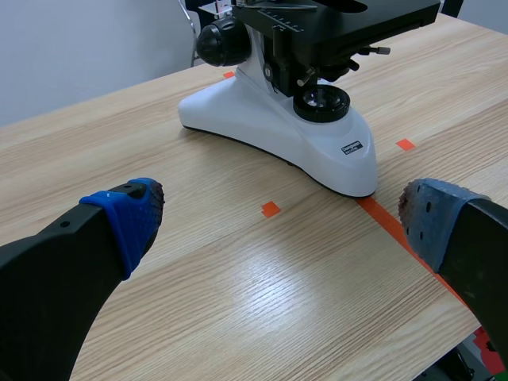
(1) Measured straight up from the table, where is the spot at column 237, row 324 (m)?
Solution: 0.000 m
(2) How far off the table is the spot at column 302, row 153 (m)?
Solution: 0.040 m
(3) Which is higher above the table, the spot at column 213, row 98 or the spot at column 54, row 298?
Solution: the spot at column 54, row 298
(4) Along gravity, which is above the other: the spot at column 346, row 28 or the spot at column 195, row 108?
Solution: the spot at column 346, row 28
